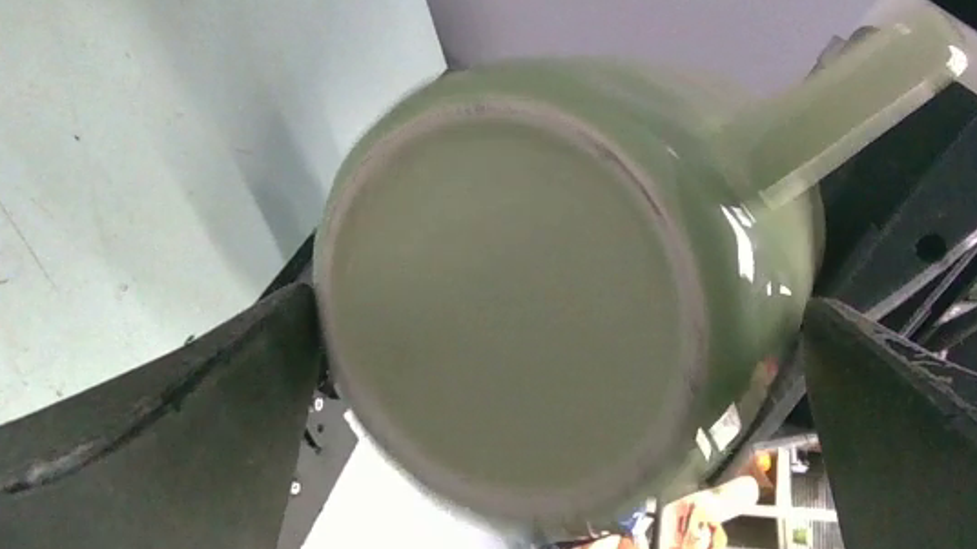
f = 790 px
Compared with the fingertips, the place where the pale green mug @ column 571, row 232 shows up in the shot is higher.
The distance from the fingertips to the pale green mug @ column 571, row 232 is 0.037 meters.
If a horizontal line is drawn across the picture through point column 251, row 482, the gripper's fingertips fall above it.
